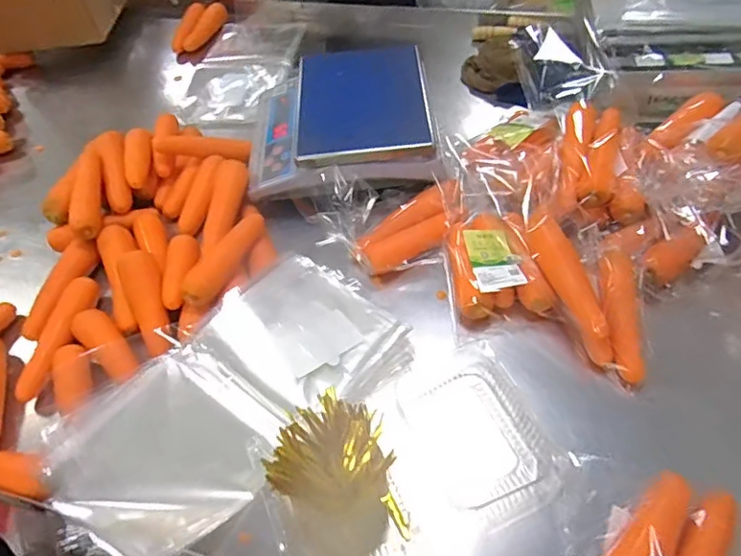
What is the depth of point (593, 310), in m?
0.648
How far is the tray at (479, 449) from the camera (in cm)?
60.7
